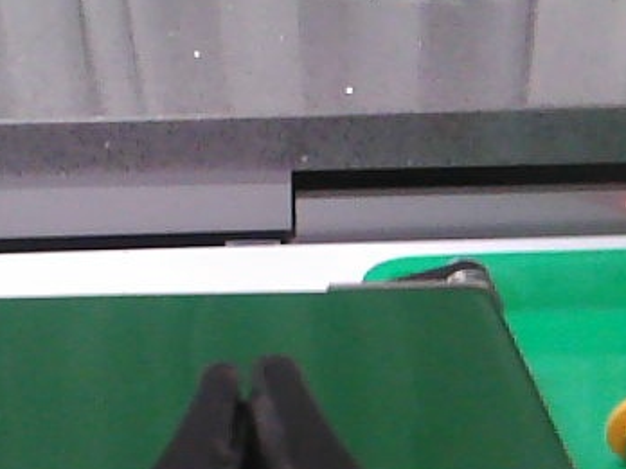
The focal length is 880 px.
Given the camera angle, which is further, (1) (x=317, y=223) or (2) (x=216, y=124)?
(1) (x=317, y=223)

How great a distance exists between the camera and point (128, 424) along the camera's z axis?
1.073ft

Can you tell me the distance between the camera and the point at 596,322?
0.525 metres

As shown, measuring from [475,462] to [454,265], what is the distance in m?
0.146

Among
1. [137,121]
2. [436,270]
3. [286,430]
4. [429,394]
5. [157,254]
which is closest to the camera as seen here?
[286,430]

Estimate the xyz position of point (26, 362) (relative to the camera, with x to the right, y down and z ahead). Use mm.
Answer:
(-119, 53, 362)

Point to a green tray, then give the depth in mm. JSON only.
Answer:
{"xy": [540, 297], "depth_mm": 531}

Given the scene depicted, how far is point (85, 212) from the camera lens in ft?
1.991

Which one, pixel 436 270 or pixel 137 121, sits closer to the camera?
pixel 436 270

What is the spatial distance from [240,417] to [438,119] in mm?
503

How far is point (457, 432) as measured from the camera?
1.072ft

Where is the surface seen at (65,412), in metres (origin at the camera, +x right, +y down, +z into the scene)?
(-0.093, 0.067, 0.333)

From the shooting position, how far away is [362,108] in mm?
588

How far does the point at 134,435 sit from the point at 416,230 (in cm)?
34.7

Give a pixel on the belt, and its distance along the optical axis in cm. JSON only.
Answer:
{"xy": [90, 407], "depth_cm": 33.6}

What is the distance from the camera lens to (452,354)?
14.59 inches

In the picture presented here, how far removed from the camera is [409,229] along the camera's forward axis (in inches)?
24.82

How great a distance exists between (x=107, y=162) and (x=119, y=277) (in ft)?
0.254

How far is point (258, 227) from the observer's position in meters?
0.622
